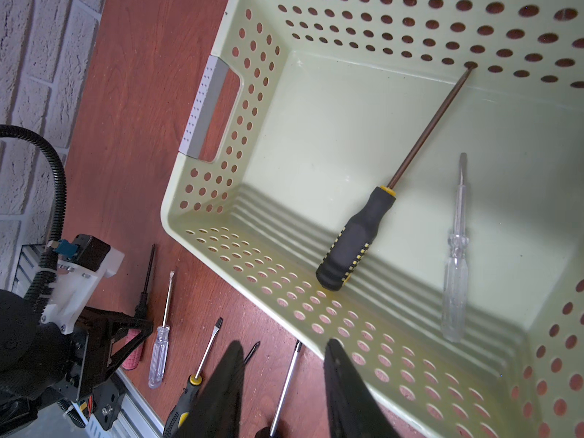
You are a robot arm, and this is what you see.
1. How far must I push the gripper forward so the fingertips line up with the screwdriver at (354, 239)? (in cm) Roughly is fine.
roughly 11 centimetres
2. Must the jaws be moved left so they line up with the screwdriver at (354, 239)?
no
